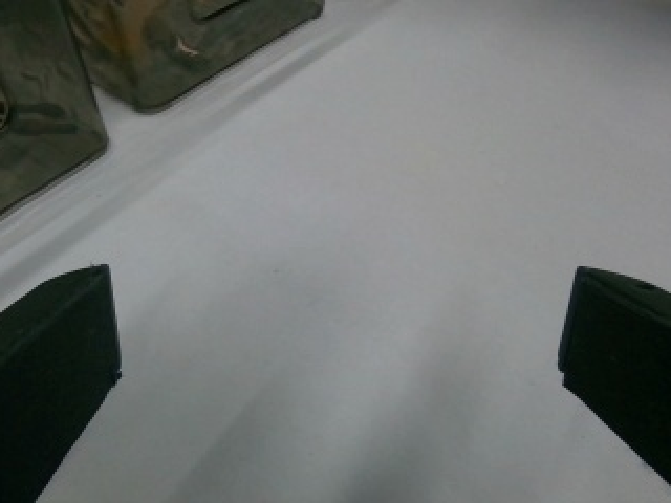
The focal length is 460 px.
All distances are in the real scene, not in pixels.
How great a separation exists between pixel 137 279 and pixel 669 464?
5.77 inches

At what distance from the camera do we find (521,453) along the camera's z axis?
0.13 m

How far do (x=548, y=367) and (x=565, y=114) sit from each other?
0.506 ft

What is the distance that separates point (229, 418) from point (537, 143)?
0.19 meters

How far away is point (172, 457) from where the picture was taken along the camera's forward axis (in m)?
0.12

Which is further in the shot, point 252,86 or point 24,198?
point 252,86

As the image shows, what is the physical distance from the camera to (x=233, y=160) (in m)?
0.20

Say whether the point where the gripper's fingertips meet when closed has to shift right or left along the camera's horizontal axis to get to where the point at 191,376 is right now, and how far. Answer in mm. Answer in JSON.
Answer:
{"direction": "left", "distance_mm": 44}

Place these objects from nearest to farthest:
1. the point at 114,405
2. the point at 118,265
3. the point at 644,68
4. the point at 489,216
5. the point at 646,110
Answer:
the point at 114,405, the point at 118,265, the point at 489,216, the point at 646,110, the point at 644,68

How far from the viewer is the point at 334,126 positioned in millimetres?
221

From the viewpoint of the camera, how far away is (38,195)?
0.17 m

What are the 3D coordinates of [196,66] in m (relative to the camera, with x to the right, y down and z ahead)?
(-0.068, -0.091, 0.217)

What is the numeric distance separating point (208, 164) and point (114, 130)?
0.167ft

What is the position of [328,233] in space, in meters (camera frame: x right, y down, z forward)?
(-0.003, -0.007, 0.177)

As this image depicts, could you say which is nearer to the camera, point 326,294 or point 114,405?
point 114,405

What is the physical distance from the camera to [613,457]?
5.34 inches

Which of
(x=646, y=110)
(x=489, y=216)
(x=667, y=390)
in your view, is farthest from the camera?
(x=646, y=110)

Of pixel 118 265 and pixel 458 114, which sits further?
pixel 458 114

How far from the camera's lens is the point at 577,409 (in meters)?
0.14

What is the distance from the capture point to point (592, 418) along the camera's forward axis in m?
0.14

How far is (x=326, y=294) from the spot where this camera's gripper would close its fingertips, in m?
0.05

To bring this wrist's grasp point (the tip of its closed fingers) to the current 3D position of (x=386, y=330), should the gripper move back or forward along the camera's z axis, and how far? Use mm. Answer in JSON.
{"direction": "forward", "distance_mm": 39}

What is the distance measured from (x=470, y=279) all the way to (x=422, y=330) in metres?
0.03

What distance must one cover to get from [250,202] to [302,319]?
0.191 feet

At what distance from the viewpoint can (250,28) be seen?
23.9 centimetres

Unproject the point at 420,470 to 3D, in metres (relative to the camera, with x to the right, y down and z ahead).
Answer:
(0.023, 0.060, 0.127)

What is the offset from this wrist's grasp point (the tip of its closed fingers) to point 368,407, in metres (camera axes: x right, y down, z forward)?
(0.009, 0.039, 0.022)
